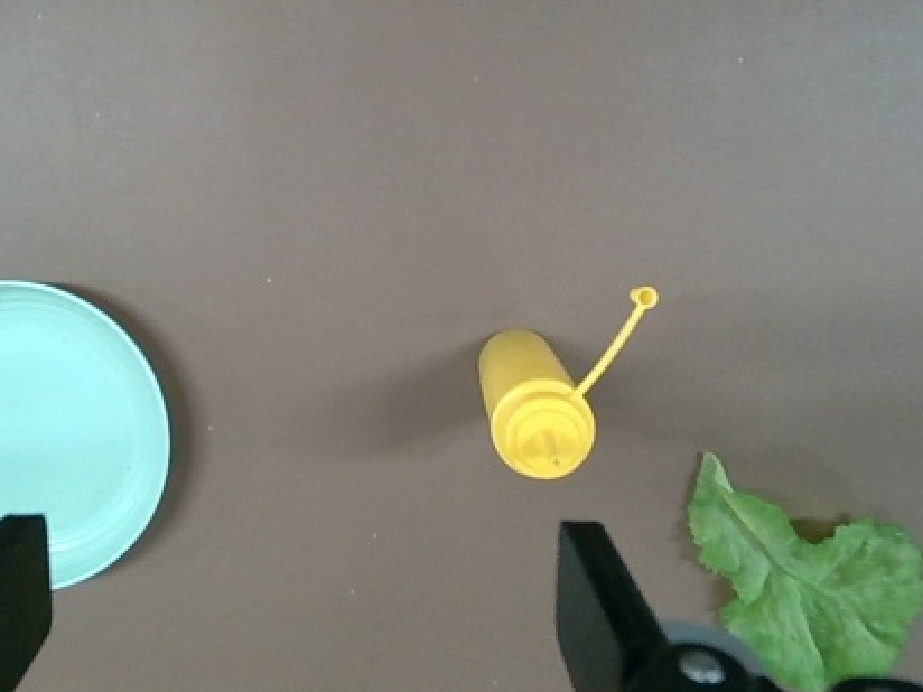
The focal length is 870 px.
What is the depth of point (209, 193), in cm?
54.6
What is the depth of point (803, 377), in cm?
53.1
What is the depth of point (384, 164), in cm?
53.8
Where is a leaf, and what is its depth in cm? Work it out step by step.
Position in the image: (823, 612)
Edges: (700, 550), (905, 630)
Size in the image = √((905 − 700)² + (630 − 550)²) = 220 px
Real size ≈ 13.4 cm
Depth = focal length × real size / size in the image = 870 × 13.4 / 220 = 53.0 cm
